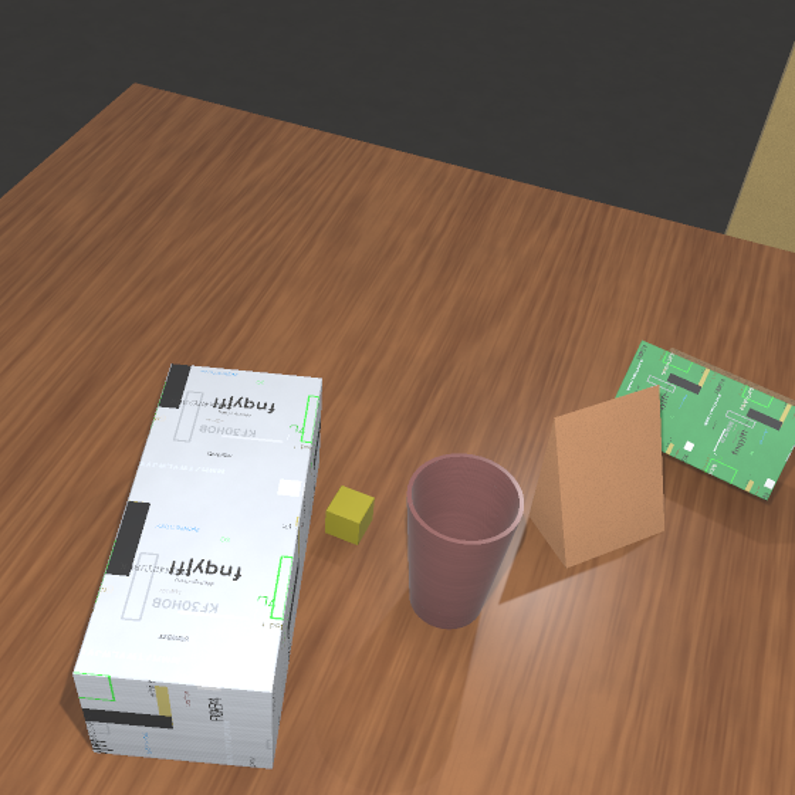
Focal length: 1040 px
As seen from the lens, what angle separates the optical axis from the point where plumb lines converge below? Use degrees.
46

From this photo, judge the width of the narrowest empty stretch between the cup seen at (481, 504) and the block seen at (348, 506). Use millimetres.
48

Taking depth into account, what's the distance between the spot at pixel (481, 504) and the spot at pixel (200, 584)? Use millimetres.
202

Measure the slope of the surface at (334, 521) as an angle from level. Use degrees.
89

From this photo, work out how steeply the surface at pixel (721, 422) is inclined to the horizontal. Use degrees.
50

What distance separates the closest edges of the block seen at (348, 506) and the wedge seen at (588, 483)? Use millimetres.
123

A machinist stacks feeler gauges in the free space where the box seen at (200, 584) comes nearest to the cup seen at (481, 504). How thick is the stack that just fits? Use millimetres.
69

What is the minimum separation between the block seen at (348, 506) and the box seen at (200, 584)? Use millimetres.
12

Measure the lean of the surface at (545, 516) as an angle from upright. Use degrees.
0

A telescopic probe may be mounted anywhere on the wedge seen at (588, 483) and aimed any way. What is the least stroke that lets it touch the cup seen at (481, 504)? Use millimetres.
64

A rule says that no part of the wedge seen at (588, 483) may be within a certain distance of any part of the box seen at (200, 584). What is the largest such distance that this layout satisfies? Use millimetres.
168

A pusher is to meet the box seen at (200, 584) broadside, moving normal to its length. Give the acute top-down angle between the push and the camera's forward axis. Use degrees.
87

